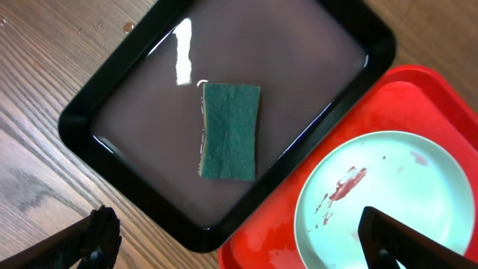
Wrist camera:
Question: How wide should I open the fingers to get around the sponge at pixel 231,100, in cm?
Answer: 4.5 cm

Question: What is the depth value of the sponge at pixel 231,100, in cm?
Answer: 22.2 cm

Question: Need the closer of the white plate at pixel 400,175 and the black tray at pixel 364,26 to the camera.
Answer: The black tray

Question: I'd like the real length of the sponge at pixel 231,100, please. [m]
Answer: 0.088 m

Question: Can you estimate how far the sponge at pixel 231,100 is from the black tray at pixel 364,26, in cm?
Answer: 14.2 cm

